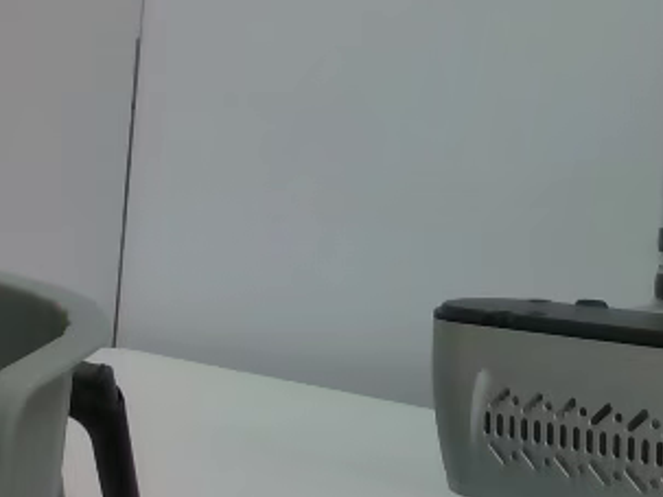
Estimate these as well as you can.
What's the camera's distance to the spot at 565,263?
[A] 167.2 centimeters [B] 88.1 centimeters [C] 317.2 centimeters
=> B
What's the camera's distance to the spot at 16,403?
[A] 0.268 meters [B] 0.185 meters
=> A
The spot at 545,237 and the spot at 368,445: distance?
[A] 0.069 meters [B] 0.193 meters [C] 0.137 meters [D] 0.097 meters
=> B
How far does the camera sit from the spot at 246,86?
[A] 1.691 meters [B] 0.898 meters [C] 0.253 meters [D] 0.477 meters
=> B
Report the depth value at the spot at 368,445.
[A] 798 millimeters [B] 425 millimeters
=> A
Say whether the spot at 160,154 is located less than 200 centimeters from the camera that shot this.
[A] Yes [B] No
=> A
